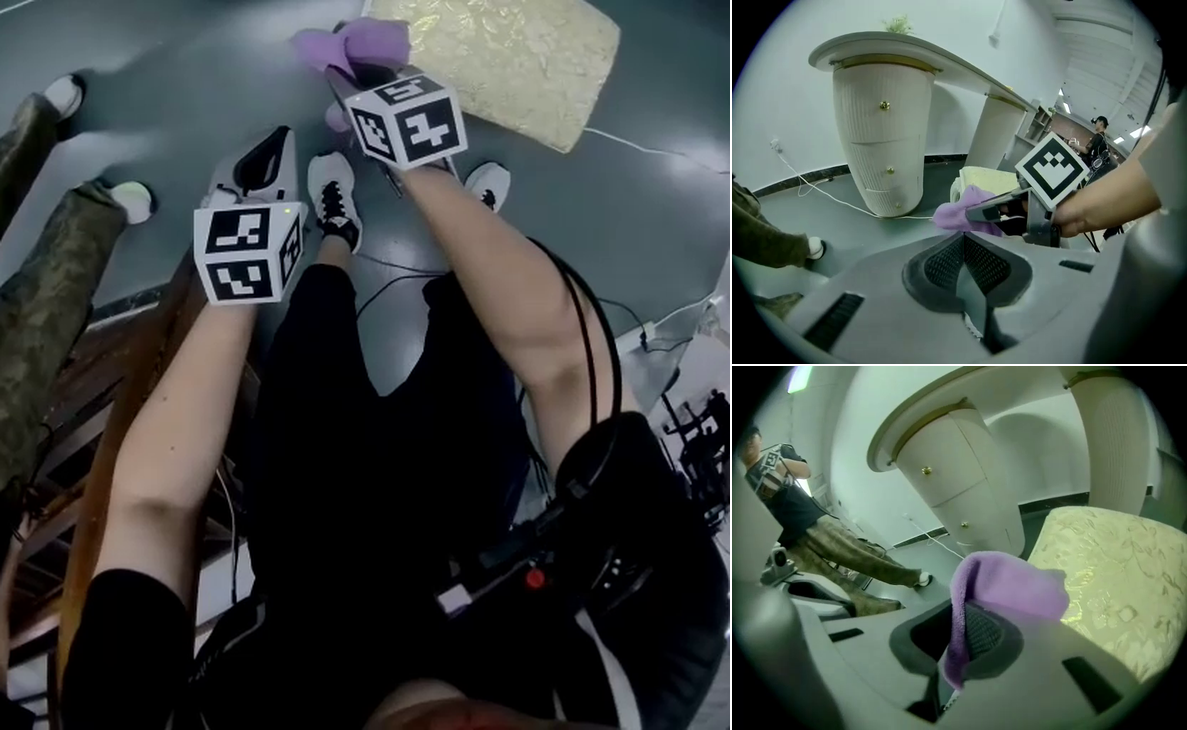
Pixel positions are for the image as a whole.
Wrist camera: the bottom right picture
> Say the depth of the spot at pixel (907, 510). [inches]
About 50 in.
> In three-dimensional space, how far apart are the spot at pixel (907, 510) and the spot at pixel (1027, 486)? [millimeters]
About 1324 mm.
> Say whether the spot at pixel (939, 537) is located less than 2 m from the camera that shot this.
Yes.
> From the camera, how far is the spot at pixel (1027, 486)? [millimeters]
About 649 mm.
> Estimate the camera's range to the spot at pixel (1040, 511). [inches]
About 28 in.
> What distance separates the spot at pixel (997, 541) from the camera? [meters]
About 0.45 m.
